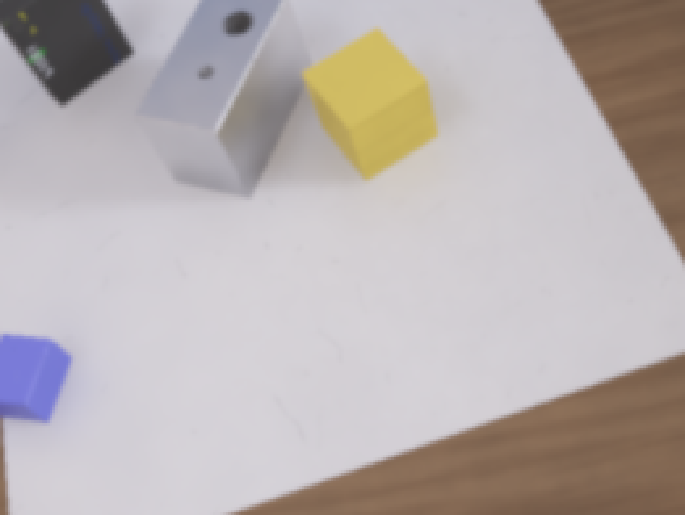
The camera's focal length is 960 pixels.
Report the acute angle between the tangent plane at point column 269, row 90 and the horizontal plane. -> Approx. 90°
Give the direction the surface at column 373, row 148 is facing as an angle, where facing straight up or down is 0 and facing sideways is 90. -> Approx. 90°
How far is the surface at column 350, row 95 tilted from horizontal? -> Approx. 0°
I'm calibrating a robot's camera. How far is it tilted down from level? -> Approx. 59°
